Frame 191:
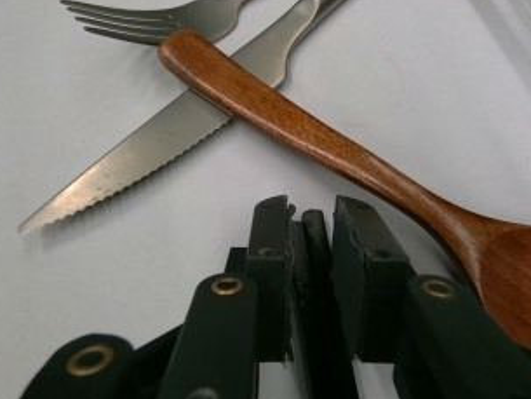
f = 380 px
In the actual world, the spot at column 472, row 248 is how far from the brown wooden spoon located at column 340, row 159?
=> Looks like 0.042 m.
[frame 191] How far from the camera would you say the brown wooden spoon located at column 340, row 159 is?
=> The camera is 0.108 m from the brown wooden spoon located at column 340, row 159.
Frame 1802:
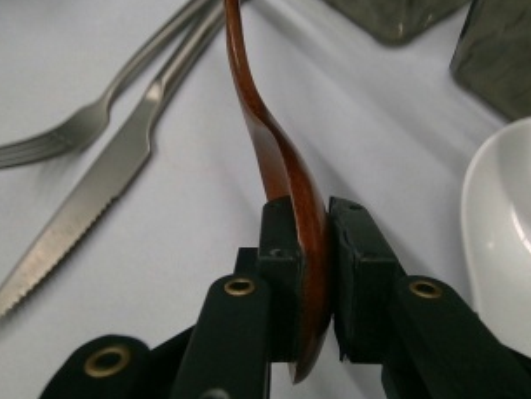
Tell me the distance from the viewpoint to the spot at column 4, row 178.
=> Estimated at 0.181 m.
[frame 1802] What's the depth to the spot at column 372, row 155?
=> Maybe 0.149 m.
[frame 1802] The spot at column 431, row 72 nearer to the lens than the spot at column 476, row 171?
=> No
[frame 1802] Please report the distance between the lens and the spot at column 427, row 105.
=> About 0.156 m.
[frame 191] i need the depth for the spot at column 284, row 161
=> 0.125 m.
